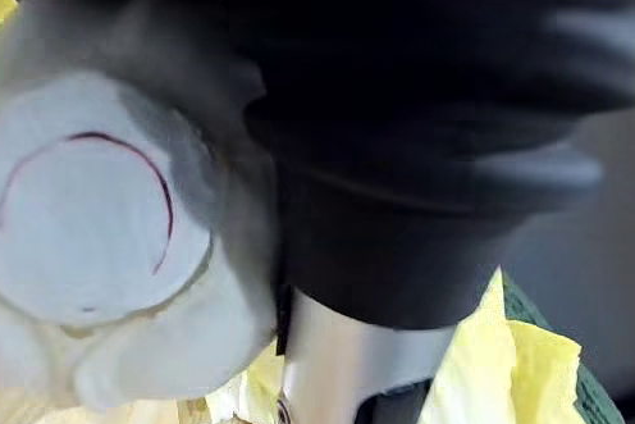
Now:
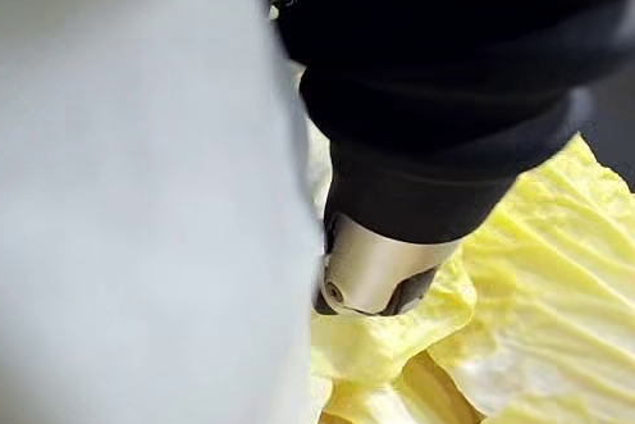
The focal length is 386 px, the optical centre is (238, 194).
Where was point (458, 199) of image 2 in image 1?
on the gripper
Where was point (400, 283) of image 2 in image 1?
on the gripper
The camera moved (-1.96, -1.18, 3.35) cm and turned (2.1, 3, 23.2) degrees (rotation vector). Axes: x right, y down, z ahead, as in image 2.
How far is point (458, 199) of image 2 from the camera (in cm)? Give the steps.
Same point in image 1: it moves with the camera, so can't triangulate
Depth ≈ 7.7 cm
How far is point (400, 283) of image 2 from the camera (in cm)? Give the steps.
Same point in image 1: it moves with the camera, so can't triangulate
Depth ≈ 10.4 cm
